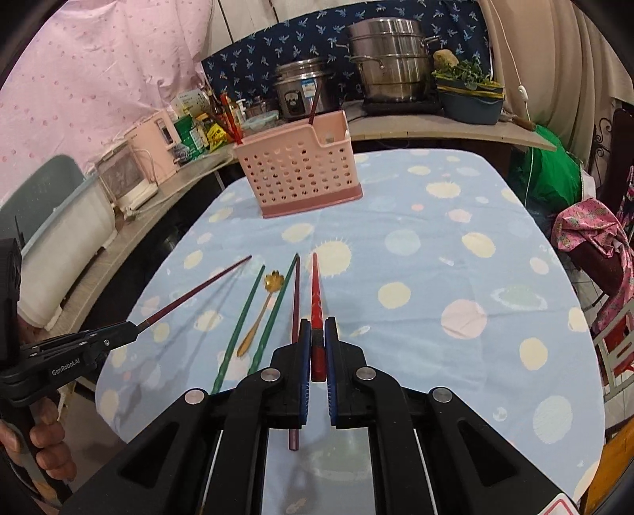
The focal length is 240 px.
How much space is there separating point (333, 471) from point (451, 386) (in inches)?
4.74

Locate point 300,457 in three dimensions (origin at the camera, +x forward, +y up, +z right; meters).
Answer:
(0.159, -0.159, -0.015)

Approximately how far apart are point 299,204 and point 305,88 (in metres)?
0.655

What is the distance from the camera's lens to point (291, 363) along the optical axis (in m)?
0.086

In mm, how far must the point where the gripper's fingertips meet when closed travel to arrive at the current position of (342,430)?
109

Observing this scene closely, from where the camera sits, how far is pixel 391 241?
1.014 feet

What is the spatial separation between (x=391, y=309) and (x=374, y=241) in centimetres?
10.8

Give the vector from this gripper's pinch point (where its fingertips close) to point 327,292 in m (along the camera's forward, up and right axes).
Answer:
(0.152, 0.007, 0.009)

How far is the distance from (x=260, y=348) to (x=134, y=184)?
2.367 feet

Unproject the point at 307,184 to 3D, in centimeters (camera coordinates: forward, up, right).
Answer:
(39.0, 13.4, -1.9)

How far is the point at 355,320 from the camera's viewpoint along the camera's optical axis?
0.245m

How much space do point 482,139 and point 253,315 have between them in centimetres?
68.9

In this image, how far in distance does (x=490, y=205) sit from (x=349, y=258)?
0.251 meters

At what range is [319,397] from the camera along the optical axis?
0.645 ft

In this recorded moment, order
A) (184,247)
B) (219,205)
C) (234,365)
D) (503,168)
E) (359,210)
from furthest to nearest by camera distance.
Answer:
(503,168), (219,205), (184,247), (359,210), (234,365)

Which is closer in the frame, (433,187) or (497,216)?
(497,216)

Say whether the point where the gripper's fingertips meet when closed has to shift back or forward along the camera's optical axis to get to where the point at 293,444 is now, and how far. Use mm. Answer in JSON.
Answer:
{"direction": "forward", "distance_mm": 37}

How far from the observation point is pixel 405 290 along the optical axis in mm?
253

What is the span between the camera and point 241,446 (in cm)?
4.6

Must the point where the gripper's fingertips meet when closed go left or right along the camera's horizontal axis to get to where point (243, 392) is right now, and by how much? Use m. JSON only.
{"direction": "left", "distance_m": 0.024}

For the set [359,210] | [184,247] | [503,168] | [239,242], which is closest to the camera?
[359,210]

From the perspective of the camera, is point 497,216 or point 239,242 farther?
point 239,242

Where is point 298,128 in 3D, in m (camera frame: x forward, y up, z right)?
(0.320, 0.203, -0.029)

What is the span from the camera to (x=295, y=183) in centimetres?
38.8

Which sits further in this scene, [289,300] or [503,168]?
[503,168]

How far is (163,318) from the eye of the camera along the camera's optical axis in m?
0.320

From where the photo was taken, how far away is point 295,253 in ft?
1.125
